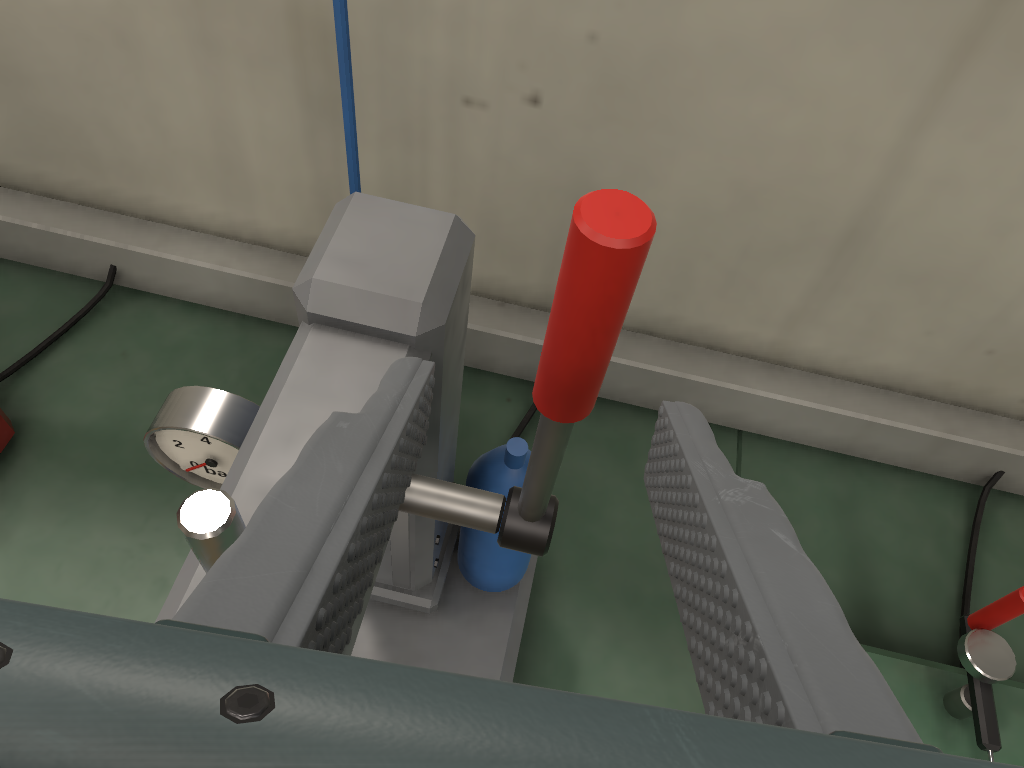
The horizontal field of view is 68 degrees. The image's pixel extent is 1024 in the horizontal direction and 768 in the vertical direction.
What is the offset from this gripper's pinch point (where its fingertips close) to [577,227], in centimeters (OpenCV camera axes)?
(1.0, -5.3, 0.4)

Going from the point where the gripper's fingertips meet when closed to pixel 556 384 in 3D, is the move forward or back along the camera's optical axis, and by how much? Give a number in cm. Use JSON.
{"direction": "forward", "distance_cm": 5.7}

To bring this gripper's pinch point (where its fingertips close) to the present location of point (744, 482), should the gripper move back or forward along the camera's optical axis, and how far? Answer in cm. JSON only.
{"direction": "back", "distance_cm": 4.8}

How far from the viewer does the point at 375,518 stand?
13.4 centimetres

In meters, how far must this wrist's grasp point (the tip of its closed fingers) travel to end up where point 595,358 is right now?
0.05

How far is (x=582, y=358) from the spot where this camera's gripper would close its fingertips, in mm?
48

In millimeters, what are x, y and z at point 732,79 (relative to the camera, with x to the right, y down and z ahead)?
(178, -246, 617)

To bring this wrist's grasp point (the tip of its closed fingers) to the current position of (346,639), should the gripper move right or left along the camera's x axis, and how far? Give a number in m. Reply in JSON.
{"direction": "left", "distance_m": 0.035}

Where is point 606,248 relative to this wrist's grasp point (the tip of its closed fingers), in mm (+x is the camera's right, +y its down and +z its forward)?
(18, -47, 1)

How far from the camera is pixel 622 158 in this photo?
698 millimetres

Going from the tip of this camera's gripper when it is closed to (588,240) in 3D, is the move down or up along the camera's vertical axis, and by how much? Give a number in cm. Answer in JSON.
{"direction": "up", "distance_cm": 5.0}

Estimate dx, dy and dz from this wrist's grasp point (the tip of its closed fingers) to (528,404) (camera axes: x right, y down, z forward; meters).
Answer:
(0.011, 0.014, 0.694)

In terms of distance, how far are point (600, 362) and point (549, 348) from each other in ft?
0.06

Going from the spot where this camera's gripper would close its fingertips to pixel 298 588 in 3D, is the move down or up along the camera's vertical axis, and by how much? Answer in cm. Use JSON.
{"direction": "down", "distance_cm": 1.7}

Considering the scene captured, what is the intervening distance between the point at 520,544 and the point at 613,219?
201 mm

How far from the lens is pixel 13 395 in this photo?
0.84 meters

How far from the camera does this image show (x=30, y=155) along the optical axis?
2.811 feet

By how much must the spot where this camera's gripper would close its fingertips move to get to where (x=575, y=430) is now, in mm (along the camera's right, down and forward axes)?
(66, 44, 681)

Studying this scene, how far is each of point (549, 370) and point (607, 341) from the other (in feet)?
0.09

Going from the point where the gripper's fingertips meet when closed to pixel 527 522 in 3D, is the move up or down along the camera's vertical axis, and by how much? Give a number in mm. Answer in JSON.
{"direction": "down", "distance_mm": 56}
